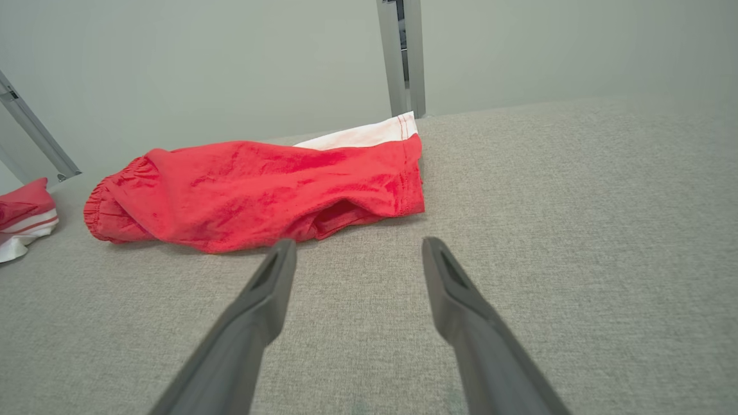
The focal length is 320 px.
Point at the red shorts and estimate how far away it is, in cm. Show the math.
Location: (258, 192)
Opposite edges: (84, 216), (418, 168)
Span in pixels = sqrt((418 - 84)**2 + (216 - 168)**2) = 337 px
True span ~ 30.5 cm
Depth = focal length * true span / span in pixels = 320 * 30.5 / 337 = 29.0 cm
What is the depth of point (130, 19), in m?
0.66
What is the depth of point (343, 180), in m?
0.27
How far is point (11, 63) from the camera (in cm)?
74.8
